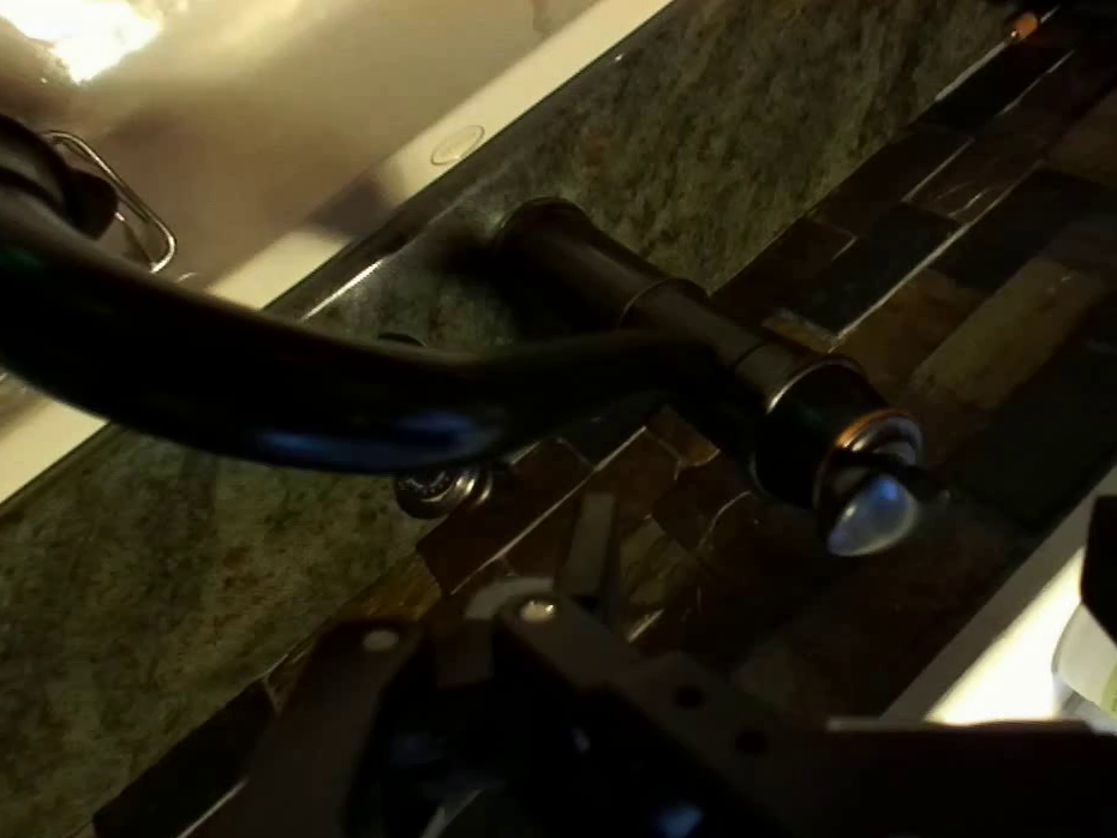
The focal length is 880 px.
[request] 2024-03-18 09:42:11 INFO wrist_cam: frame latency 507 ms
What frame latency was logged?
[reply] 507 ms
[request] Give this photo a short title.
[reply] Dark faucet over a kitchen sink
[request] In the real world, how wide is the object seen at (x=868, y=516)? No need to be exact.
[reply] Roughly 3 centimeters
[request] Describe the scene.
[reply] A dark, curved faucet stands on a mottled green stone counter beside a light-coloured sink. Behind the counter is a backsplash of dark brown and grey tiles, and dark gripper parts show at the bottom. The view is tilted and dimly lit, with a bright glare in the sink.
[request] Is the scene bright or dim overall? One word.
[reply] Dim
